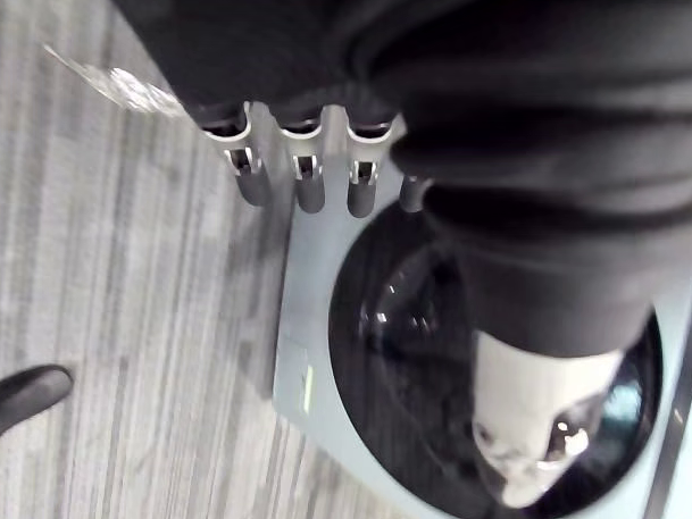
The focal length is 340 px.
- Is the point at 327,72 nearer than 100 millimetres to the camera or not? Return a boolean.
= True
- Say the depth of the point at 493,162. (in mm) Just the number.
= 77
- From the camera, how far is the point at 182,64 in mm? Just the number.
= 72
- Check: the point at 408,107 nearer than 200 millimetres to camera? Return a boolean.
= True
- From the camera's point of view, which is nearer: the point at 302,379 or the point at 121,236?
= point at 121,236
- Are the camera and the point at 355,337 more than 400 millimetres apart? Return a boolean.
= True
- The point at 121,236 to the point at 327,72, how far in mm? Just the number.
= 593
